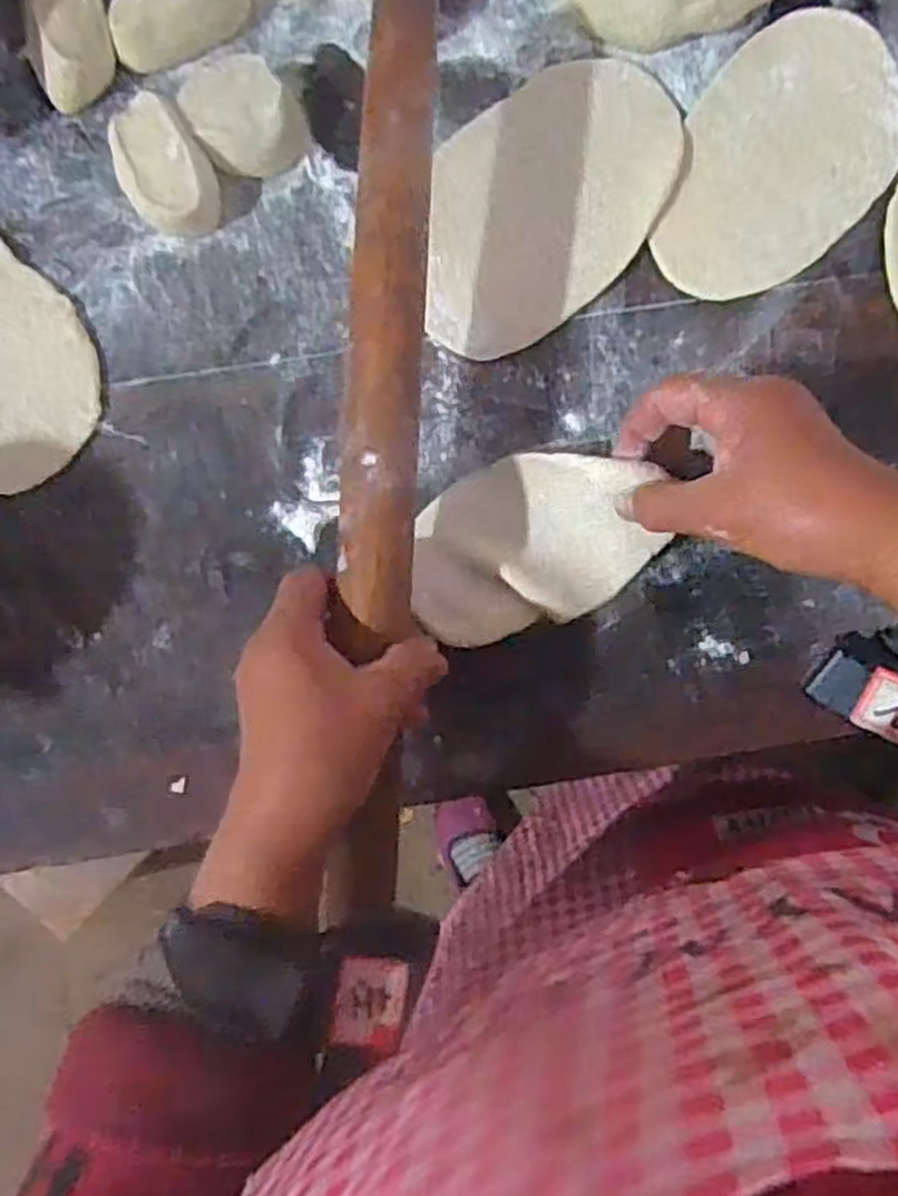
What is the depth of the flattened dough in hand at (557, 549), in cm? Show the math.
Opposite edges: (411, 610), (669, 534)
Actual span ≈ 12.9 cm
Span in the image = √((669 - 411)² + (610 - 534)²) = 269 px
Focal length ≈ 850 px
Distance = focal length · actual span / span in the image = 850 · 12.9 / 269 = 40.8 cm
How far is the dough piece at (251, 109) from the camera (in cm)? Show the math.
Opposite edges: (209, 63), (277, 175)
Actual span ≈ 6.3 cm
Span in the image = √((277 - 209)² + (175 - 63)²) = 131 px
Distance = focal length · actual span / span in the image = 850 · 6.3 / 131 = 40.9 cm
